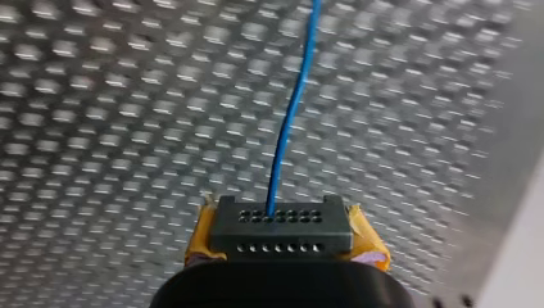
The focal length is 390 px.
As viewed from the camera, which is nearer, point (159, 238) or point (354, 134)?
point (354, 134)

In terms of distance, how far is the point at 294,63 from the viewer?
219 millimetres

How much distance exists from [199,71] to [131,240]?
0.530ft

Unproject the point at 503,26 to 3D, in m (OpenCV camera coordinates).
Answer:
(0.127, -0.077, 0.214)

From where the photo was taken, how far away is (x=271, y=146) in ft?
0.843

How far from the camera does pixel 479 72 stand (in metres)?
0.231

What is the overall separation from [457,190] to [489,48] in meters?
0.115

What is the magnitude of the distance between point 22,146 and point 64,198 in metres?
0.048

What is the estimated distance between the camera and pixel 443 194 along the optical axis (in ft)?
0.974

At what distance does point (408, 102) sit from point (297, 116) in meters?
0.070

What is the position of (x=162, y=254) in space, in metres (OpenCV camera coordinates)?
(-0.093, 0.075, 0.323)

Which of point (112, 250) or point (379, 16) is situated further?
point (112, 250)

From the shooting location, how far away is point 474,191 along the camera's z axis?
297mm

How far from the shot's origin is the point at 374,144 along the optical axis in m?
0.261

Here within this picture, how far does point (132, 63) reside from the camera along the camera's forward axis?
0.214m

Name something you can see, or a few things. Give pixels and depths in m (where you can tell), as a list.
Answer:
- blue cable (294, 108)
- perforated table (127, 128): 0.241 m

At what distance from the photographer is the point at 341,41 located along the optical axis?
0.699 ft

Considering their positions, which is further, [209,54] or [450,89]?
[450,89]
